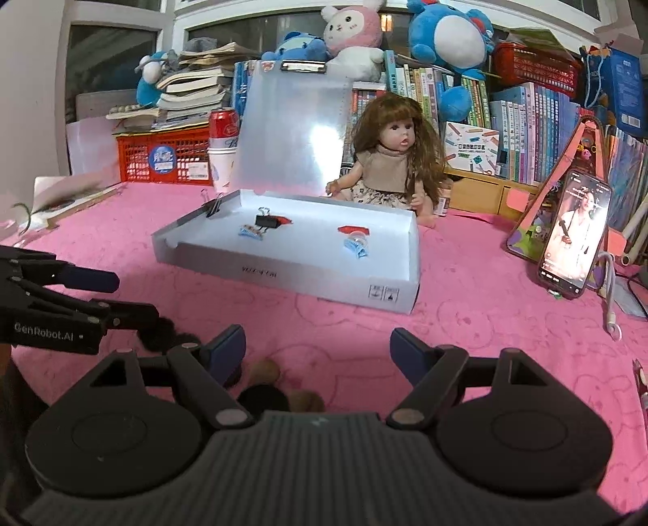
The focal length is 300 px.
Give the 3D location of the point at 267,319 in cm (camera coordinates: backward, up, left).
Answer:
(-25.8, -5.3, 4.6)

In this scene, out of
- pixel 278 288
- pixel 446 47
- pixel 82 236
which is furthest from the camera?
pixel 446 47

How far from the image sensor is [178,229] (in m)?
0.366

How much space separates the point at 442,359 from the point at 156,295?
0.278 metres

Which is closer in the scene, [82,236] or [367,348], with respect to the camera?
[367,348]

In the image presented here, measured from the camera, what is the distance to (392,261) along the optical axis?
36.7cm

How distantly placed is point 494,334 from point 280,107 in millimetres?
570

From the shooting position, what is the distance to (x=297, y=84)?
1.863 feet

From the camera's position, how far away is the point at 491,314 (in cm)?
27.6

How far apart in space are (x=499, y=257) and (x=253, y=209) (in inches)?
16.11

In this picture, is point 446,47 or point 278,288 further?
point 446,47

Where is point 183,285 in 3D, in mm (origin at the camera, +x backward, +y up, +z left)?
(-293, -29, 144)

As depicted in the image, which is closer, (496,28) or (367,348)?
(367,348)

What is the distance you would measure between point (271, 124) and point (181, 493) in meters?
0.640

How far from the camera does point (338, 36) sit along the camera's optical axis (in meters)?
0.584

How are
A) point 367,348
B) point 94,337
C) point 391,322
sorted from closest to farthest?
1. point 94,337
2. point 367,348
3. point 391,322

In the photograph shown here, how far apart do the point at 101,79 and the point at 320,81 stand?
0.664m

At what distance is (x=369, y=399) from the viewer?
0.613 feet

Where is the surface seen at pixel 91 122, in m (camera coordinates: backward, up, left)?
(-0.589, 0.375, 0.634)

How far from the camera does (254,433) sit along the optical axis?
5.0cm

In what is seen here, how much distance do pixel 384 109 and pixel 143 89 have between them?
66.4 centimetres

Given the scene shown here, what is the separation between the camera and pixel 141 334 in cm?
21.3

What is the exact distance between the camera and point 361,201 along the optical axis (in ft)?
1.867
